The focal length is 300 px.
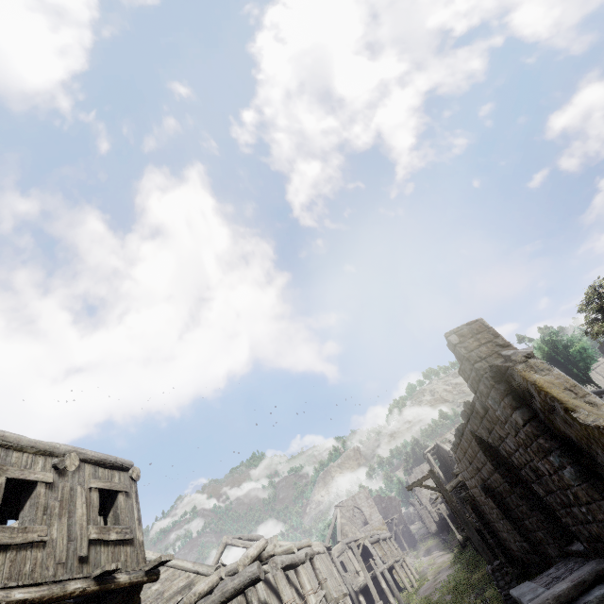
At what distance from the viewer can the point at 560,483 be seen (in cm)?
756

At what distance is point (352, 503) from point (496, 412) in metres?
48.4

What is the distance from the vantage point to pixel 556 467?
7371 mm

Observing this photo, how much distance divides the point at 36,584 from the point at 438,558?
4950cm

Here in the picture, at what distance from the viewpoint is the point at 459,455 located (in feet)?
51.2

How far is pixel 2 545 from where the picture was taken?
5656 mm

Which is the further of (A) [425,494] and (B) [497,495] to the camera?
(A) [425,494]

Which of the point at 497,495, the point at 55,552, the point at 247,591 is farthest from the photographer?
the point at 497,495

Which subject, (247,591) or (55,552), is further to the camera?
(247,591)

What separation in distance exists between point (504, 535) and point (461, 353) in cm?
1331

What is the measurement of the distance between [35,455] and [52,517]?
147cm

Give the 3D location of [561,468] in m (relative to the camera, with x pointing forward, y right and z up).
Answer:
(7.21, 6.18, -3.98)

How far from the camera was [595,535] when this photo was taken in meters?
7.93

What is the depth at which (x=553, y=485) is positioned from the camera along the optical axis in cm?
859

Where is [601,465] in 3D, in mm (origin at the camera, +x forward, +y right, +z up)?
(6270, 6221, -3399)

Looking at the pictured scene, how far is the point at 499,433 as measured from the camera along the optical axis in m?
10.0

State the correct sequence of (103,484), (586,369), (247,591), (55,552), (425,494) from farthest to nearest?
(425,494) > (586,369) > (247,591) > (103,484) > (55,552)

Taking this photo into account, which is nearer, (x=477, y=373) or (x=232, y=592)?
(x=477, y=373)

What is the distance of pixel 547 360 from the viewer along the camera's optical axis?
32.8m

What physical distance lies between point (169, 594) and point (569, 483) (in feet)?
52.7

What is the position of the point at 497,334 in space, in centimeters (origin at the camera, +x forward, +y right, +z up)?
(904, 586, -97)

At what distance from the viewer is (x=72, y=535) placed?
6.86 meters

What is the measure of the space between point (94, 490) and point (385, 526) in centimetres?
5000
